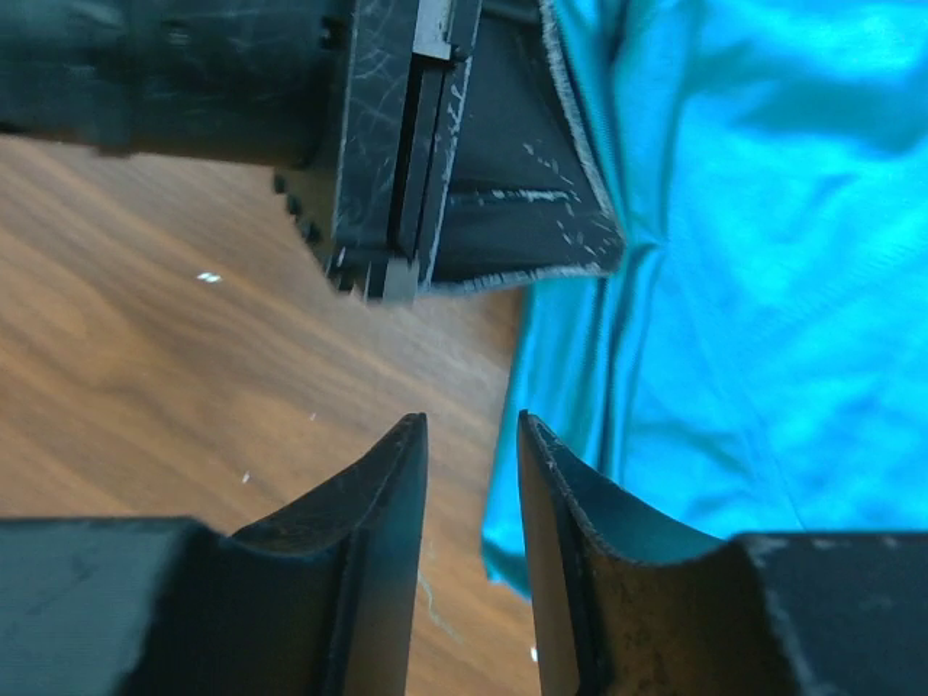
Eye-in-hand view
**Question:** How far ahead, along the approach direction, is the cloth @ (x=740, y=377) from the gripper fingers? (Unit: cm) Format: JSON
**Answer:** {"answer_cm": 4.1}

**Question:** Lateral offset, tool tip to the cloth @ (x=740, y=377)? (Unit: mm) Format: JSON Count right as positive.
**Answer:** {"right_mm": 95}

